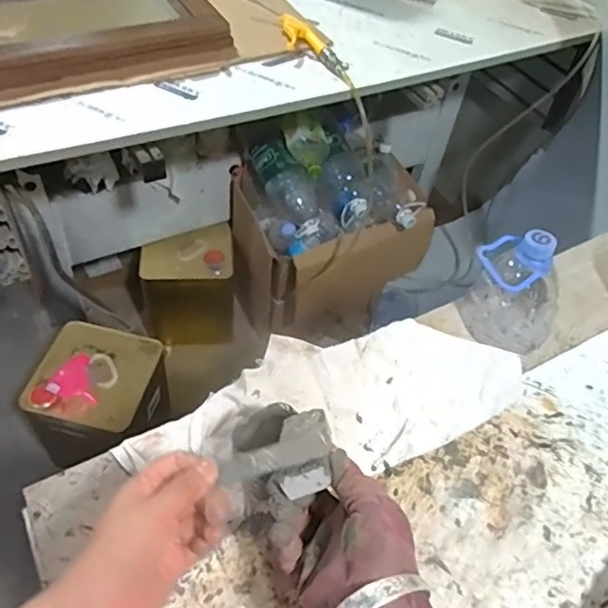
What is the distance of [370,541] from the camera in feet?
1.053

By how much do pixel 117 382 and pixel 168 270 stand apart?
341 millimetres

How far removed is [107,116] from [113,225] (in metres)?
0.538

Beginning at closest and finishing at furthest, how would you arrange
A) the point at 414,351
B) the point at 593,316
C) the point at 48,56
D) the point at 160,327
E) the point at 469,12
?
1. the point at 414,351
2. the point at 593,316
3. the point at 48,56
4. the point at 469,12
5. the point at 160,327

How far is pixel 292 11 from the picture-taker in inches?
44.70

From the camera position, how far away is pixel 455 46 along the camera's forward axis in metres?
1.162

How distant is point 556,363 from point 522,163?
4.025 ft

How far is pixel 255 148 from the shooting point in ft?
4.298

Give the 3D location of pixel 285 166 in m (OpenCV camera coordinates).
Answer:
(-0.043, -0.319, 1.304)

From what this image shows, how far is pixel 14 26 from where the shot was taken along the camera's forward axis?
1.442 meters

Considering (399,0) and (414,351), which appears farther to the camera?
(399,0)

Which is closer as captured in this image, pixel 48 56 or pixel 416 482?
pixel 416 482

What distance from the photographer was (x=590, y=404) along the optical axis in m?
0.603

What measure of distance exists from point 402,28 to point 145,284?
87.5 cm

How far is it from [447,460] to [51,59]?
885 mm

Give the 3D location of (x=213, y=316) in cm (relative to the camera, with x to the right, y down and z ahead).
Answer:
(-26.8, 3.6, 167.8)

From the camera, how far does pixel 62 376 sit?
1.190m

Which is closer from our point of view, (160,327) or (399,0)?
(399,0)

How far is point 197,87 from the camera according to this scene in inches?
38.01

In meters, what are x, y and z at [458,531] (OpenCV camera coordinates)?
(0.136, 0.201, 0.498)

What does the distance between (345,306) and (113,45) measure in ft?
2.798

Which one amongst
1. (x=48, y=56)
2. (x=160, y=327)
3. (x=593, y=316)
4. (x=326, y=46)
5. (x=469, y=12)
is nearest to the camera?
(x=593, y=316)

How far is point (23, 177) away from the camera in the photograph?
117.0 centimetres
